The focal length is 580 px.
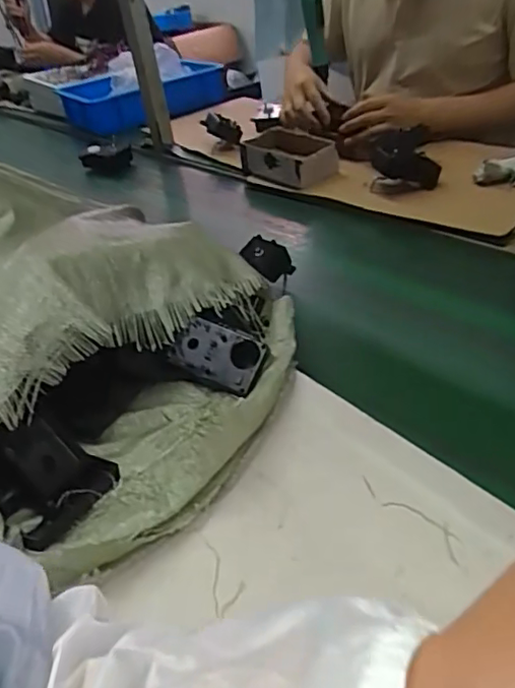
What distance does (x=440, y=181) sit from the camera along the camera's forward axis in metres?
1.039

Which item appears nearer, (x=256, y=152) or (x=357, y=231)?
(x=357, y=231)

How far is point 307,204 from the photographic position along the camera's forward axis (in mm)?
1043

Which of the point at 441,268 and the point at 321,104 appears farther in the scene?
the point at 321,104

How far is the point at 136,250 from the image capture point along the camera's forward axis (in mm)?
626

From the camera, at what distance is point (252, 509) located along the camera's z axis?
0.506 metres

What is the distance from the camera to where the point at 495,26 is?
3.998ft

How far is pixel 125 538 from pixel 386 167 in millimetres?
846

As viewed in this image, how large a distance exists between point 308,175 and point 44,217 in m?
0.479

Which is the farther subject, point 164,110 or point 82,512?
point 164,110

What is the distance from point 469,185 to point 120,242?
2.160ft

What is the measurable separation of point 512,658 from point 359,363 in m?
0.493

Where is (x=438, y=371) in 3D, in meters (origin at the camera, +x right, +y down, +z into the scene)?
(0.194, 0.029, 0.624)

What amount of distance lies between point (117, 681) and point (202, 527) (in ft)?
0.768

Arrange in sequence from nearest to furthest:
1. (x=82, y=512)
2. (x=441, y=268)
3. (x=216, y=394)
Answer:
(x=82, y=512), (x=216, y=394), (x=441, y=268)

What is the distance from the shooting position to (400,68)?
1.406m

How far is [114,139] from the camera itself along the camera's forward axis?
55.17 inches

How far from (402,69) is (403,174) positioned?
1.667ft

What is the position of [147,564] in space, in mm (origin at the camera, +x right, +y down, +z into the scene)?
(-89, 178, 477)

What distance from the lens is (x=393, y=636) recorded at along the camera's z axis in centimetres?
20.9

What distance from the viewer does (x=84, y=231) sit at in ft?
2.111

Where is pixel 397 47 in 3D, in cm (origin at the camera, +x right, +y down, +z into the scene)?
(32.4, -68.6, 132.5)

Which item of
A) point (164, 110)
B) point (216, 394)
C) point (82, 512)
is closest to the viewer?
point (82, 512)
